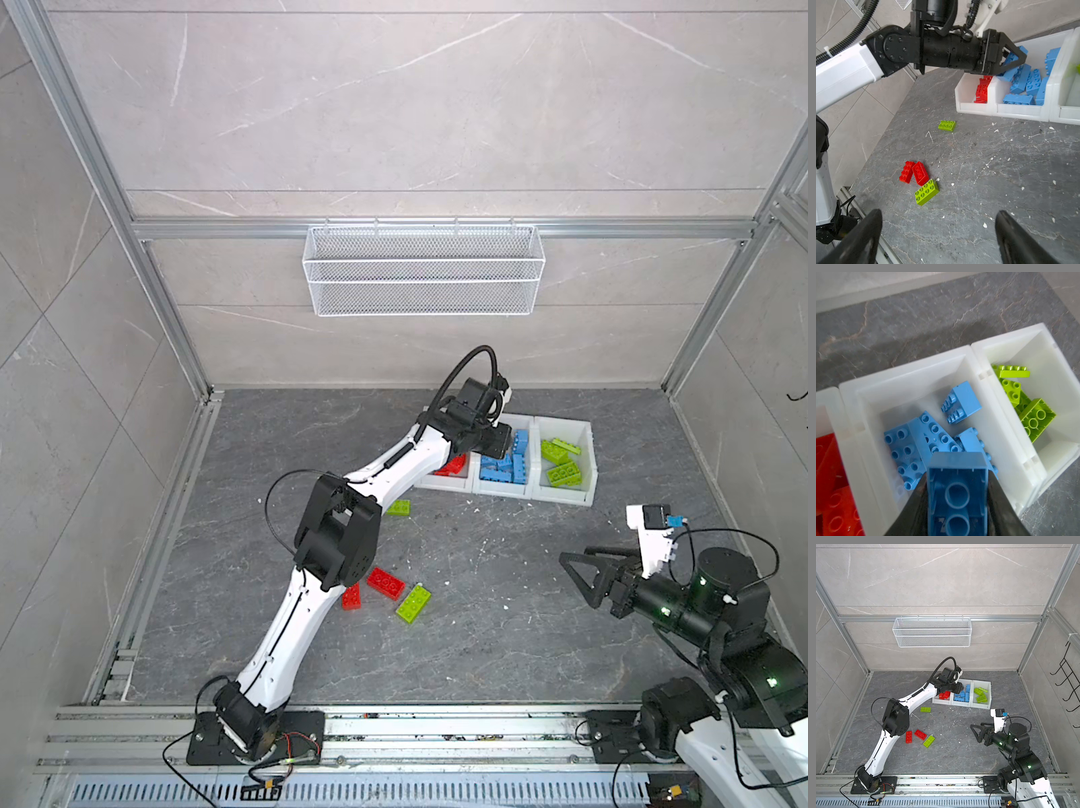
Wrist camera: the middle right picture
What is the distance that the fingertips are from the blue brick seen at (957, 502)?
Approx. 21 mm.
